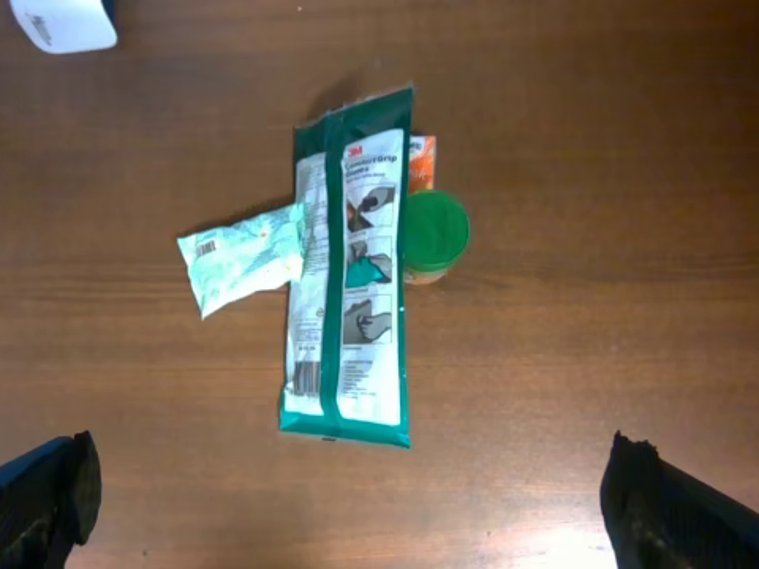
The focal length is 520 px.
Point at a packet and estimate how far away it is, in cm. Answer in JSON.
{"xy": [345, 386], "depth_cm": 42.5}
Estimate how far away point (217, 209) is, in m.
0.522
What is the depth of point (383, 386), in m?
0.402
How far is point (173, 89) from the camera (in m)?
0.551
